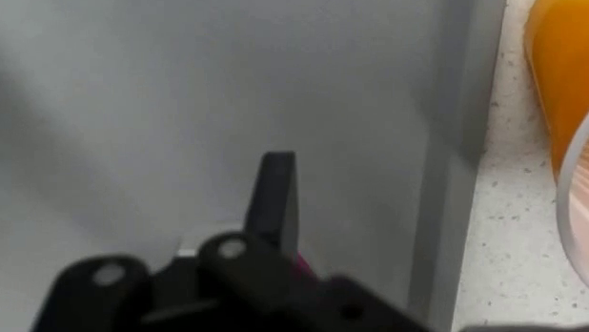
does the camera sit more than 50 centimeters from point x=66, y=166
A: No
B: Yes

A

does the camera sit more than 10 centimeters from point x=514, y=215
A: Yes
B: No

A

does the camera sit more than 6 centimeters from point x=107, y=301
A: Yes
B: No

A

